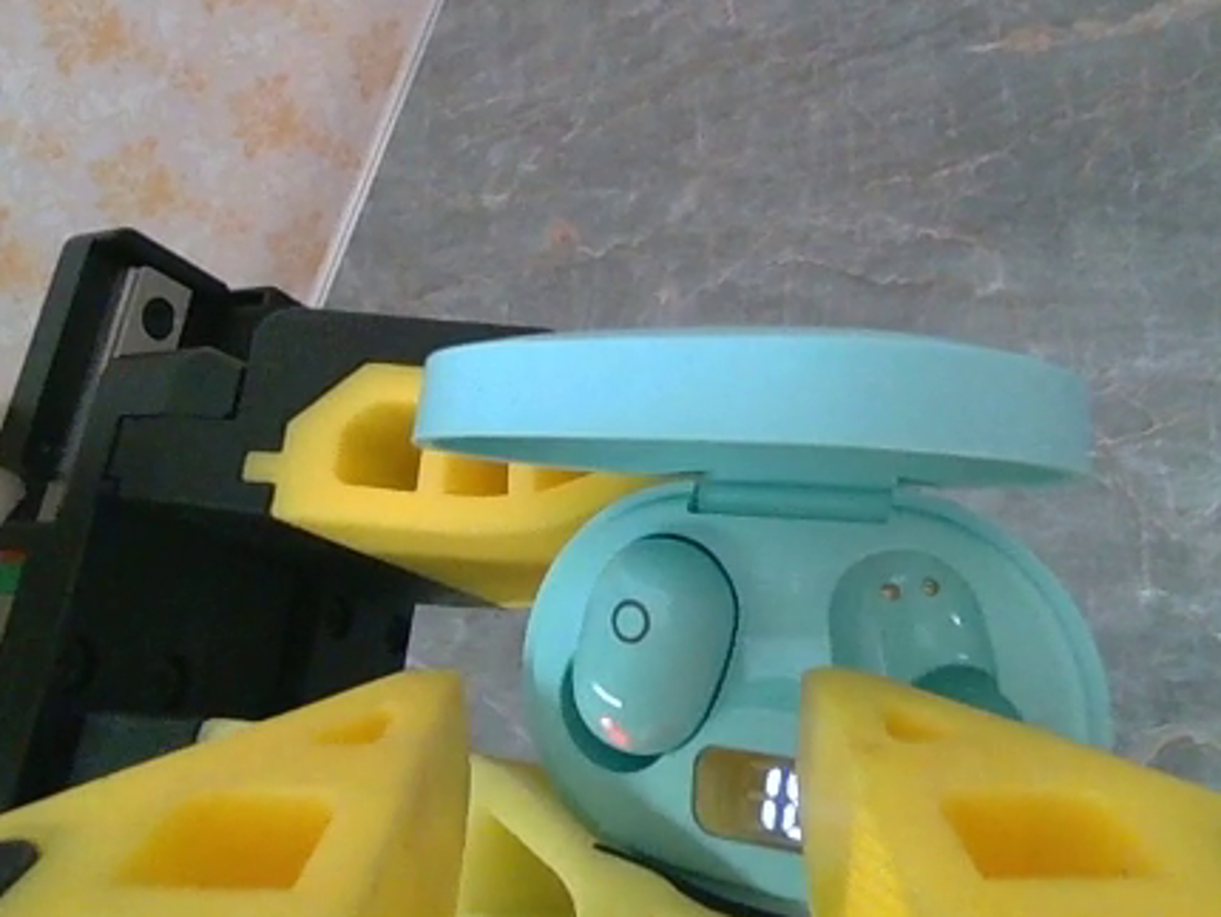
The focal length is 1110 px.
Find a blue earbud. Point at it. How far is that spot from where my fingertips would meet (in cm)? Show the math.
Where the fingertips would meet: pixel (635, 720), depth ≈ 9.3 cm
Blue earbud: pixel (660, 623), depth ≈ 10.9 cm
Forward = object depth − fingertip depth = 10.9 − 9.3 = 1.6 cm
Right of the fingertips ≈ 0.3 cm
Down from the fingertips ≈ -0.4 cm
Distance = √(forward² + right² + down²) = √(1.6² + 0.3² + (-0.4)²) = 1.7 cm
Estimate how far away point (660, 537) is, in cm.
11.6
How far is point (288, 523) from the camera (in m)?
0.127
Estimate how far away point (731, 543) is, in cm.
11.3
